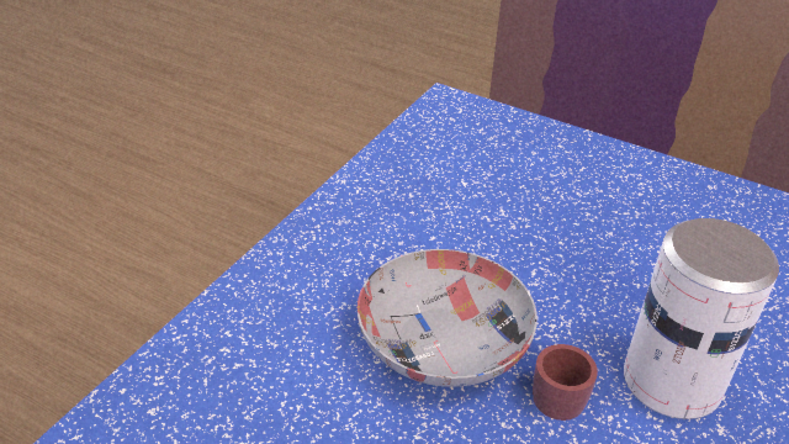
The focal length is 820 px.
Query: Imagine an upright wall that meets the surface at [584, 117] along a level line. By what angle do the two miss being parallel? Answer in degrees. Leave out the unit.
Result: 0
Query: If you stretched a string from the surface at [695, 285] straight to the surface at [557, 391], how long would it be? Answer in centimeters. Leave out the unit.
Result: 10.9
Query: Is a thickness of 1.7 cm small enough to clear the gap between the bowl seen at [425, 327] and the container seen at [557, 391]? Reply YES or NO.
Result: NO
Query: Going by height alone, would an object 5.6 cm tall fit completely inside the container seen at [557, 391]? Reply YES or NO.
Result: NO
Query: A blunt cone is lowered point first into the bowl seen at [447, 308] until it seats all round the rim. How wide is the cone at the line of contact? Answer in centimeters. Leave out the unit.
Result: 12.0
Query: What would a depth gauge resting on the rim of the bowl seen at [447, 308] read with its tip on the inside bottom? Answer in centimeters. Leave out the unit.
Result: 3.2
